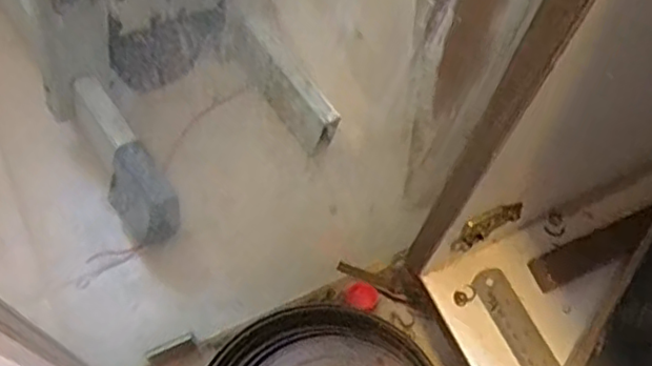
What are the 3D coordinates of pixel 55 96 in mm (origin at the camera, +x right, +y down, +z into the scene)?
(-281, -90, 717)

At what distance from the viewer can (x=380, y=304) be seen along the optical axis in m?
0.67

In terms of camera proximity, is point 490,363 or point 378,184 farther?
point 378,184

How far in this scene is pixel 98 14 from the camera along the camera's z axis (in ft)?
2.13

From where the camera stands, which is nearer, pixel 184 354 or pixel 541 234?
pixel 541 234

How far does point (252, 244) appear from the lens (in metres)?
0.73

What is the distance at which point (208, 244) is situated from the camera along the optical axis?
0.72 m

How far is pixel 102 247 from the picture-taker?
2.309 feet

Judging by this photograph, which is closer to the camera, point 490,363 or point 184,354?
point 490,363

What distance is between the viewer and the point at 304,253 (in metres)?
0.74

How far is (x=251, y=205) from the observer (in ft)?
2.44

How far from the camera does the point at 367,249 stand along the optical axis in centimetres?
74.1

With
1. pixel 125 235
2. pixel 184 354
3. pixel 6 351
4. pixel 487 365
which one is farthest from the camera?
pixel 125 235

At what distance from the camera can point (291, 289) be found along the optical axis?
2.396 feet

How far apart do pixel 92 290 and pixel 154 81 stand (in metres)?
0.24

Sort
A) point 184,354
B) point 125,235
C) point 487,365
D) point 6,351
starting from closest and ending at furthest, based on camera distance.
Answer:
point 6,351
point 487,365
point 184,354
point 125,235

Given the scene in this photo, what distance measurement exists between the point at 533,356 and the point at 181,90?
1.580 ft

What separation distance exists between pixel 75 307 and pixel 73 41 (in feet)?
0.86

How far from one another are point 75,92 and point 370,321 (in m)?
0.38

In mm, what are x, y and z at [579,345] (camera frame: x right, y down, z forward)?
(189, 121, 514)

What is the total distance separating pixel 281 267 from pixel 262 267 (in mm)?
20

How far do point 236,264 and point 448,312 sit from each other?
27.1cm

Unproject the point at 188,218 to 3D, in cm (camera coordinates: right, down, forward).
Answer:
(-14.5, 3.7, 73.0)
